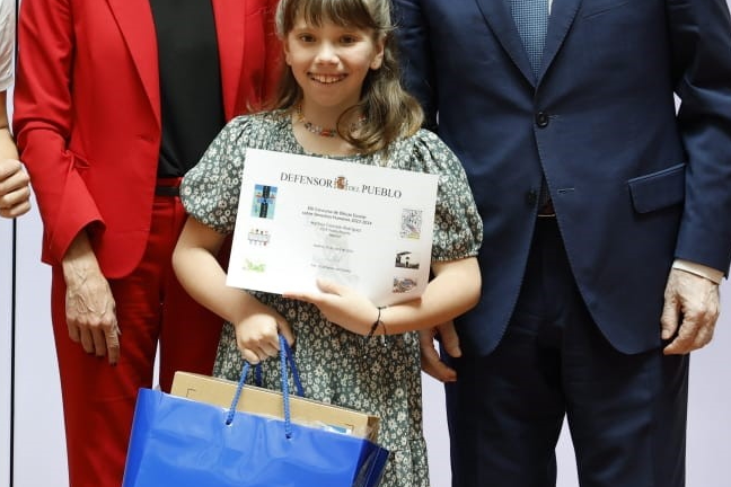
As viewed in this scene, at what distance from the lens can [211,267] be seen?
8.39 feet

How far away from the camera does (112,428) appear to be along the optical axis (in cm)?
276

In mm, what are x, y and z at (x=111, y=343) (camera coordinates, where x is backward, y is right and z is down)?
(-2667, -491, 194)

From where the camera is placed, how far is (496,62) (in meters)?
2.59

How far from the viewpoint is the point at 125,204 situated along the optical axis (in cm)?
263

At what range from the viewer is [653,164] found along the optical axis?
266 cm

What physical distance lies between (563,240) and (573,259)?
1.5 inches

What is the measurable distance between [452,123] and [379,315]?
0.42 m

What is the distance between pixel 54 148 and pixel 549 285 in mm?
970

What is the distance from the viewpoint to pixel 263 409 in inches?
97.2

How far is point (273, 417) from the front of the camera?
2.44 m

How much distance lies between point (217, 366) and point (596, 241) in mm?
735

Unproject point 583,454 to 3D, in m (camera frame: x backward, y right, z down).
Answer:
(-2.77, 0.41, 0.40)

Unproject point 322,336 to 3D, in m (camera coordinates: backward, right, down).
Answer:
(-2.59, -0.08, 0.17)

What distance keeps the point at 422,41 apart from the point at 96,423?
0.99 metres

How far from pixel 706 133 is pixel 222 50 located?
3.02ft

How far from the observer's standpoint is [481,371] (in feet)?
8.87

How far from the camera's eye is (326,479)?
238 cm
